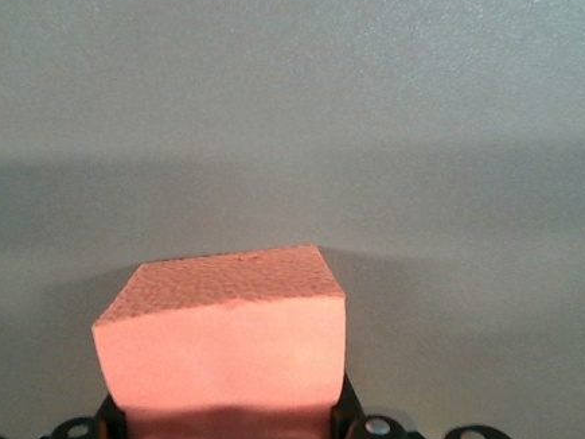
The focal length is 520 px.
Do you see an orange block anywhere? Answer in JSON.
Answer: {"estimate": true}
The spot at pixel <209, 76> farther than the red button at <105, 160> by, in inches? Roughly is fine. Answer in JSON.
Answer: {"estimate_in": null}
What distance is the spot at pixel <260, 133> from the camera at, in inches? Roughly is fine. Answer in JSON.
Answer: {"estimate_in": 7}
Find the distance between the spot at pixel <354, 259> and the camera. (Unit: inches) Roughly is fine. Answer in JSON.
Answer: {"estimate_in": 7}
